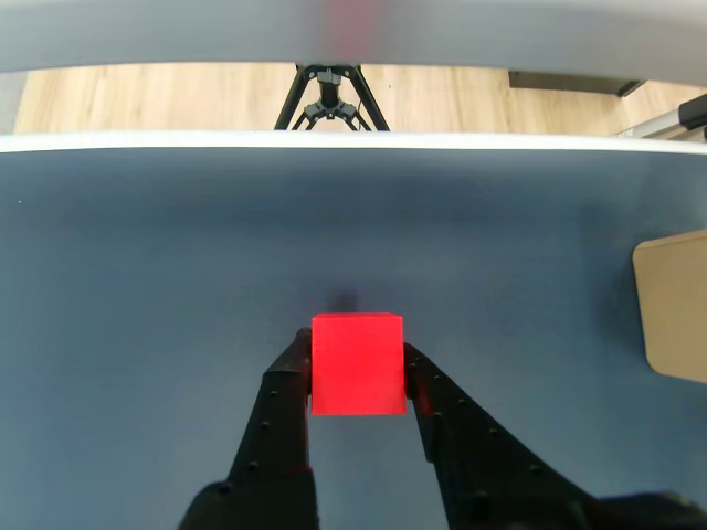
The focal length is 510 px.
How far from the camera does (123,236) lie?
194 mm

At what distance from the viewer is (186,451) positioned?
7.14 inches

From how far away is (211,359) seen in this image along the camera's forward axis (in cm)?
18.9

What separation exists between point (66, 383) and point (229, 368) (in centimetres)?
7.3

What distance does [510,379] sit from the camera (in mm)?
199

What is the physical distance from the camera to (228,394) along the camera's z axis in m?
0.19

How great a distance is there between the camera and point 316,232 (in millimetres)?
202

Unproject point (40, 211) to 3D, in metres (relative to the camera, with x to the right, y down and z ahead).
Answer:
(-0.136, -0.018, 0.193)

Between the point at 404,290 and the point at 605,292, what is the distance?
0.322ft

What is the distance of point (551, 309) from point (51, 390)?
221mm

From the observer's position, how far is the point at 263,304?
19.5 centimetres

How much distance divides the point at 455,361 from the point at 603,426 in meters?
0.09

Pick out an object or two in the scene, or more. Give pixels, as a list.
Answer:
- red cube (356, 362)
- box (673, 305)

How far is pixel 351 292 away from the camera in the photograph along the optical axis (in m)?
0.20

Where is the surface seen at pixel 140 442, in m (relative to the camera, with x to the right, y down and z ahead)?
(-0.082, 0.078, 0.180)
